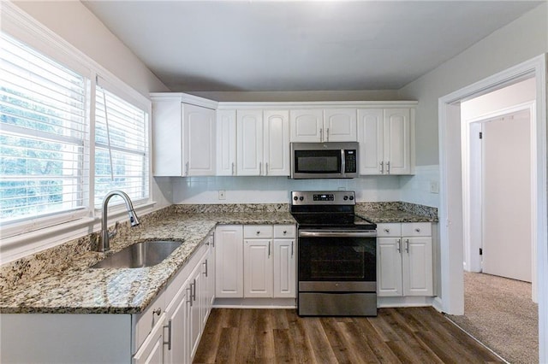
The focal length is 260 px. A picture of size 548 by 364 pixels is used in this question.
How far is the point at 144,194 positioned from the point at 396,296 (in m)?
2.73

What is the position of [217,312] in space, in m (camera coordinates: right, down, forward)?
(-0.57, 1.32, 2.58)

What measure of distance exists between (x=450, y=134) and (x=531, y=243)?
194 cm

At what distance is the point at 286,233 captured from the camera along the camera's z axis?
103 inches

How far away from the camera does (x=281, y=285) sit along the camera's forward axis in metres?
2.60

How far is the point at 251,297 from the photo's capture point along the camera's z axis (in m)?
2.62

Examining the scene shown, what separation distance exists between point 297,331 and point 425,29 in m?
2.64

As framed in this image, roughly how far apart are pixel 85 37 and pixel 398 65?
2621 mm

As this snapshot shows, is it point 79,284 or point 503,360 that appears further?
point 503,360

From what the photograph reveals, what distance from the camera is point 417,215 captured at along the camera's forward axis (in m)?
2.77

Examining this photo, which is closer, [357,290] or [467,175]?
[357,290]

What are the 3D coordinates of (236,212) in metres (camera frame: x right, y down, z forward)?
(-0.46, 0.38, 3.16)

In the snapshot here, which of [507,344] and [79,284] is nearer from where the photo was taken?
[79,284]

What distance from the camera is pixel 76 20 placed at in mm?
1541

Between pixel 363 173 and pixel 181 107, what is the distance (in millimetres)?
2130

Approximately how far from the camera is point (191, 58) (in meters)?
2.36

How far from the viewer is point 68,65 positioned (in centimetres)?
143

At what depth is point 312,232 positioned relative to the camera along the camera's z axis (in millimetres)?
2453

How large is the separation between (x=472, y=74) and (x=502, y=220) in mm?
2247

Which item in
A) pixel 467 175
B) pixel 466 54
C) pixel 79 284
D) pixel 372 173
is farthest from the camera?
pixel 467 175

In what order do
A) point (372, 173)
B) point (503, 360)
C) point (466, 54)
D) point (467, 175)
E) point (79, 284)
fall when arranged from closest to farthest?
point (79, 284)
point (503, 360)
point (466, 54)
point (372, 173)
point (467, 175)

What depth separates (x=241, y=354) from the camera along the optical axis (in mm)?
1946

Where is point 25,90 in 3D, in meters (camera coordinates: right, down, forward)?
(-1.13, -0.42, 1.17)
